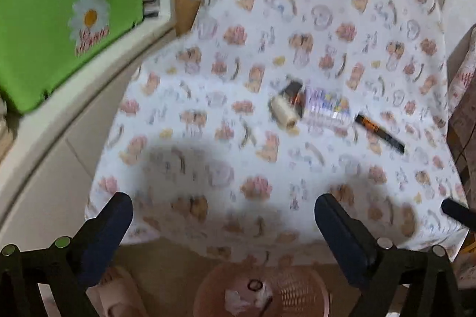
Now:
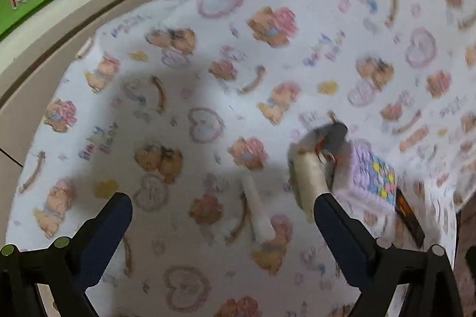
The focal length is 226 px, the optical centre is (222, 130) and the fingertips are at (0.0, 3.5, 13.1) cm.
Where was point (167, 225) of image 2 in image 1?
[203, 143]
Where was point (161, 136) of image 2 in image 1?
[192, 107]
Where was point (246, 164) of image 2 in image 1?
[243, 112]
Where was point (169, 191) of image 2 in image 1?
[202, 130]
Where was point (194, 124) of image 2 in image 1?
[209, 99]
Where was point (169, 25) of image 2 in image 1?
[186, 47]
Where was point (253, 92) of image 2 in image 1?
[239, 76]
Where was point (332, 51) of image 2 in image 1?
[271, 38]
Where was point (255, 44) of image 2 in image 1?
[230, 47]
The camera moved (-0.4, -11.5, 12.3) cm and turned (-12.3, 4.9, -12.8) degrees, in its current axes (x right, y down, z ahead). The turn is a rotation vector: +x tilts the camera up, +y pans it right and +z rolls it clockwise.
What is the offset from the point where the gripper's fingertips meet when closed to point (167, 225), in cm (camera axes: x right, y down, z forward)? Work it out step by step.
Match in image 1: (203, 143)
Lens distortion: large, but it mostly cancels out here
Corrected for the turn = (203, 143) rotated by (12.3, -4.9, 12.8) degrees = (186, 88)
Shift in y = 88 - 225 = -137 px
Pixels from centre = 88 - 130 = -42 px
Depth = (focal length * move down - pixels from centre * move ahead) / shift = (226 * (-11.5) - (-42) * 12.3) / (-137) = (-2599 - (-516.6)) / (-137) = -2082.4 / (-137) = 15.2 cm
Right of the camera: about -4.0 cm
Down from the camera: about 7.0 cm
Offset = (right, down, depth) - fingertips = (-4.0, 7.0, 15.2) - (0.0, 3.5, 13.1) = (-4.0, 3.5, 2.1) cm
Is that point where the fingertips would close? no
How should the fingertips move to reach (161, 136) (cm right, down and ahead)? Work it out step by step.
Match in image 1: (192, 107)
Lens distortion: small
Corrected for the turn = (192, 107) rotated by (12.3, -4.9, 12.8) degrees = (182, 47)
Shift in y = 47 - 136 = -89 px
Pixels from centre = 47 - 130 = -83 px
Depth = (focal length * move down - pixels from centre * move ahead) / shift = (226 * (-11.5) - (-83) * 12.3) / (-89) = (-2599 - (-1020.9)) / (-89) = -1578.1 / (-89) = 17.7 cm
Right of the camera: about -5.0 cm
Down from the camera: about 0.5 cm
Offset = (right, down, depth) - fingertips = (-5.0, 0.5, 17.7) - (0.0, 3.5, 13.1) = (-5.0, -3.0, 4.6) cm
Is that point where the fingertips would close? no
